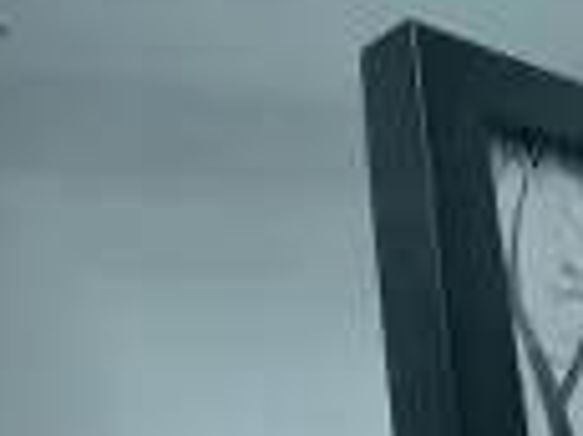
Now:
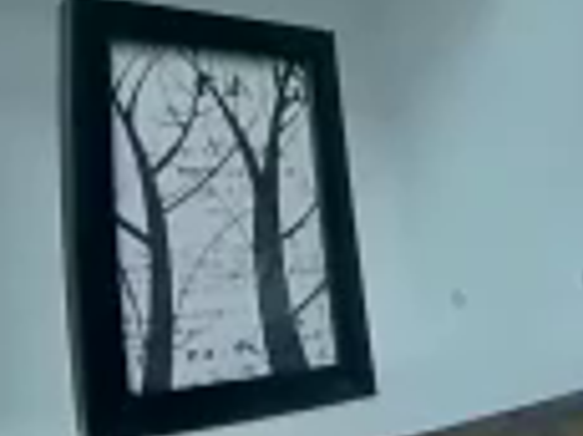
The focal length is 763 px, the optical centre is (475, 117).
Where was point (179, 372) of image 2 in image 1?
out of view
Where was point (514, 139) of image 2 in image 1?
out of view
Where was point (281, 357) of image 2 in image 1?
out of view
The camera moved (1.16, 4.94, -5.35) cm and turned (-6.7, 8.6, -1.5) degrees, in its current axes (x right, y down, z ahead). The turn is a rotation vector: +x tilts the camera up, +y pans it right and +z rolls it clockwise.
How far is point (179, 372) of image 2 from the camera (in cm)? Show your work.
In image 1: out of view, so can't triangulate
Depth by eye ~ 24.0 cm
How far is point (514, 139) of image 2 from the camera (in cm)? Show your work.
In image 1: out of view, so can't triangulate
Depth by eye ~ 51.2 cm
